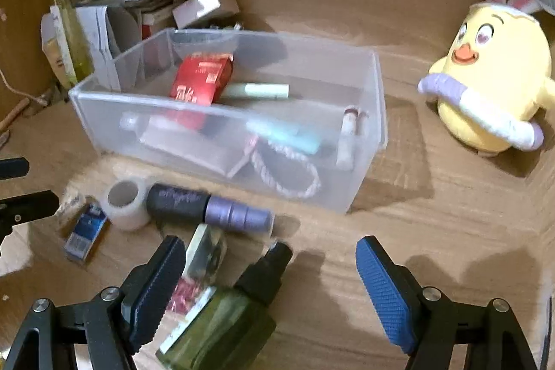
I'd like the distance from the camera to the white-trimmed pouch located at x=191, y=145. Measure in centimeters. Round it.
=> 19cm
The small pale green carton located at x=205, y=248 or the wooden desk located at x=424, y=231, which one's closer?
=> the small pale green carton
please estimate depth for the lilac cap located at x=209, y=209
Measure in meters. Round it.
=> 0.17m
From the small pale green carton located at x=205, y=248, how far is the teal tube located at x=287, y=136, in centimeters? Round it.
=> 8cm
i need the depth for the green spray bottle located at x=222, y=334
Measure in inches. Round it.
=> 4in
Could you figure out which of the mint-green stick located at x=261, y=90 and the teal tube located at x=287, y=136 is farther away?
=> the mint-green stick
